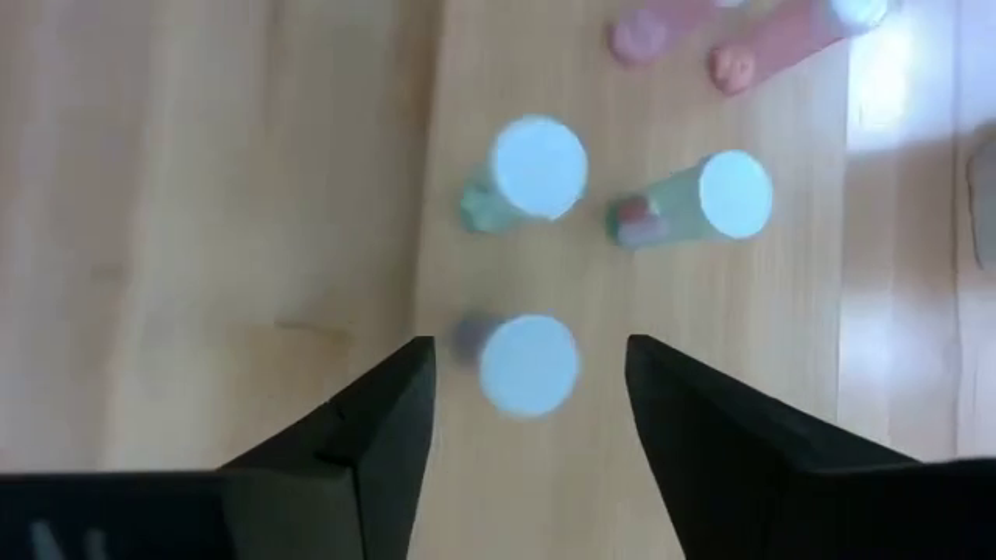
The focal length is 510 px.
| the white cap depth from viewpoint | 13.1 cm. |
| claw alignment to the white cap | 0.2 cm left; 1.1 cm down. |
